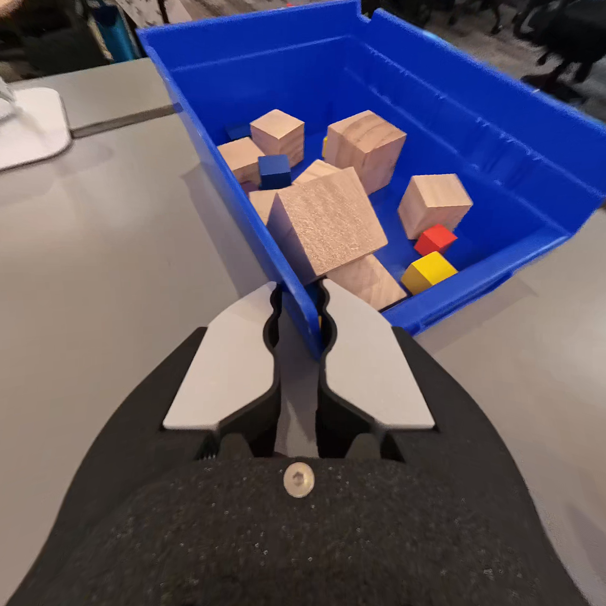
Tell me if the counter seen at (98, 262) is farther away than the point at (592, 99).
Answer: Nope.
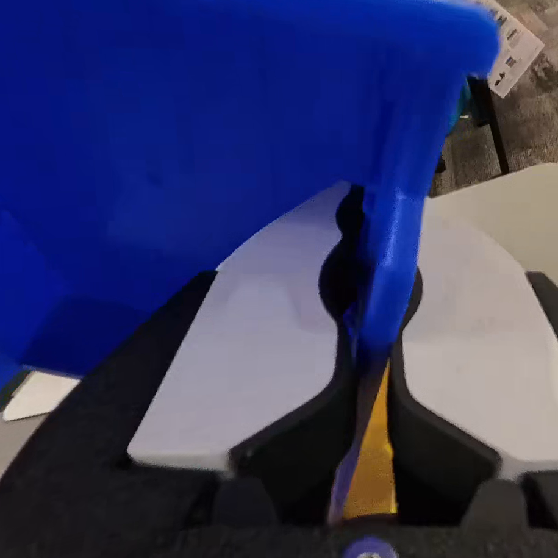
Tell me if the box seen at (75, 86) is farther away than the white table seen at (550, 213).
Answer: Nope.
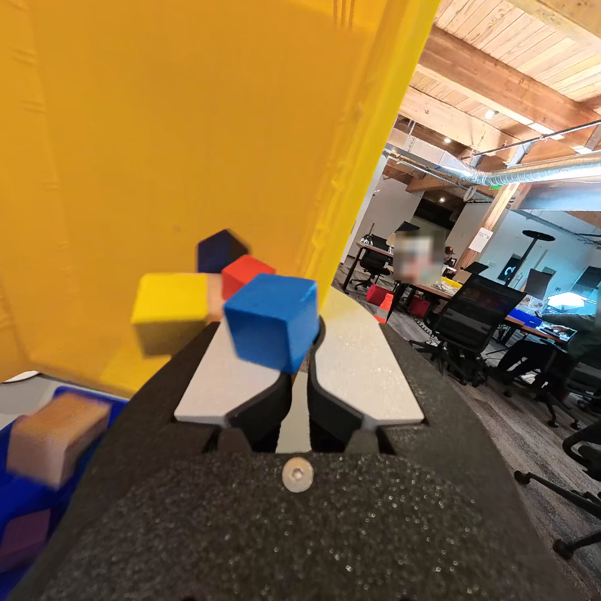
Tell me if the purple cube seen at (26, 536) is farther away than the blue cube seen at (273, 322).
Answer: Yep.
